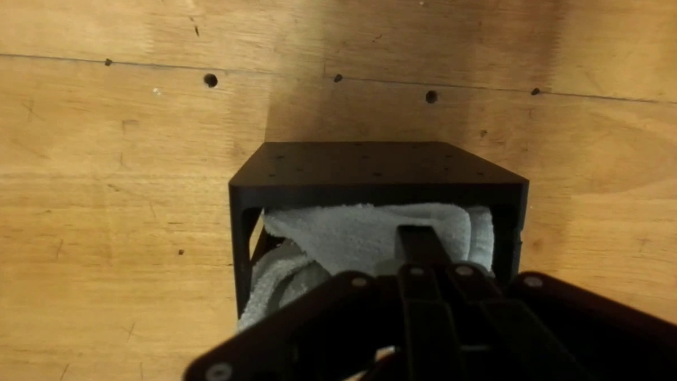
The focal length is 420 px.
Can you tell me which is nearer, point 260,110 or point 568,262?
point 260,110

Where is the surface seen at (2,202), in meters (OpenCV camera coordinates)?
(-0.250, 0.009, 0.312)

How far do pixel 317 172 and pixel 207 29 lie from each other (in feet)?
0.51

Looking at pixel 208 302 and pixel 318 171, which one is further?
pixel 208 302

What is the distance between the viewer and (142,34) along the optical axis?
11.30 inches

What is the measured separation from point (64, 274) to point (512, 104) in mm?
369

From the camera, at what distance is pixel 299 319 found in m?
0.10

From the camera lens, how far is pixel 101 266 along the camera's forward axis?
328 mm

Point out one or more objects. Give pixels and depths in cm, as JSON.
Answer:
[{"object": "towel", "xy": [345, 234], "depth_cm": 17.8}]

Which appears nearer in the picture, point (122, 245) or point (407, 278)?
point (407, 278)

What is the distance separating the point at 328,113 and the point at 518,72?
0.466ft

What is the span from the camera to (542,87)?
0.31 metres

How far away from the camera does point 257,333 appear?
9.7 cm

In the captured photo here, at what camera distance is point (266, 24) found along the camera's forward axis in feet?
0.95

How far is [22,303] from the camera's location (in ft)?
1.09

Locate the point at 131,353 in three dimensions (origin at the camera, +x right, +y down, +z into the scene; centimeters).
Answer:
(-17.4, 13.7, 34.8)

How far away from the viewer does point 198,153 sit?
0.31 metres
